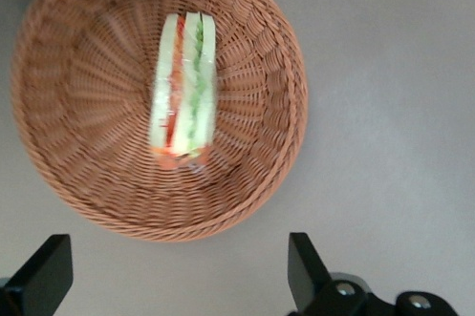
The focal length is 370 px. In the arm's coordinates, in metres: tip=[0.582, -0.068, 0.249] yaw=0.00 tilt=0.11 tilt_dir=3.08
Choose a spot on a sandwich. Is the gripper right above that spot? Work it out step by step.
Sandwich: at (183, 91)
Going straight down, the gripper lands at: (241, 130)
Offset right in the image ≈ -0.041 m
Offset up in the image ≈ 0.050 m
Image right, in the arm's axes = (cos(yaw), sin(yaw)) = (cos(0.00), sin(0.00)) = (1.000, 0.000)
Image up, in the arm's axes = (-sin(yaw), cos(yaw)) = (0.000, 1.000)
Move = offset right · image right + offset up · image up = -0.041 · (1.000, 0.000) + 0.050 · (0.000, 1.000) = (-0.041, 0.050) m
New position = tip + move = (0.582, -0.068) + (-0.041, 0.050) = (0.541, -0.018) m
Length of the move = √((-0.041)² + 0.050²) = 0.065 m
Lined up (within 0.02 m)? 0.065 ≥ 0.02, so no
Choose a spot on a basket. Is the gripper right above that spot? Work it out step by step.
Basket: at (118, 93)
Going straight down, the gripper lands at: (241, 130)
Offset right in the image ≈ -0.133 m
Offset up in the image ≈ 0.040 m
Image right, in the arm's axes = (cos(yaw), sin(yaw)) = (cos(0.00), sin(0.00)) = (1.000, 0.000)
Image up, in the arm's axes = (-sin(yaw), cos(yaw)) = (0.000, 1.000)
Move = offset right · image right + offset up · image up = -0.133 · (1.000, 0.000) + 0.040 · (0.000, 1.000) = (-0.133, 0.040) m
New position = tip + move = (0.582, -0.068) + (-0.133, 0.040) = (0.449, -0.028) m
Length of the move = √((-0.133)² + 0.040²) = 0.139 m
Lined up (within 0.02 m)? 0.139 ≥ 0.02, so no
